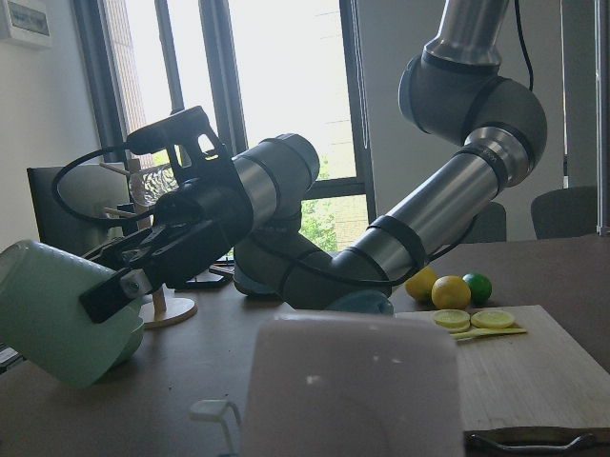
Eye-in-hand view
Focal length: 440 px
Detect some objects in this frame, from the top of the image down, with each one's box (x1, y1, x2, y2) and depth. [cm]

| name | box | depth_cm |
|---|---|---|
| white electrical box | [0, 0, 51, 49] | 196.4 |
| black chair | [531, 186, 598, 239] | 170.2 |
| yellow lemon | [404, 267, 438, 303] | 83.7 |
| green lime | [462, 272, 492, 304] | 79.1 |
| yellow lemon | [431, 276, 471, 309] | 75.5 |
| wooden cutting board | [457, 306, 610, 443] | 52.0 |
| lemon slice | [471, 309, 515, 328] | 68.1 |
| lemon slice | [432, 309, 470, 332] | 69.1 |
| yellow knife | [451, 328, 527, 340] | 65.3 |

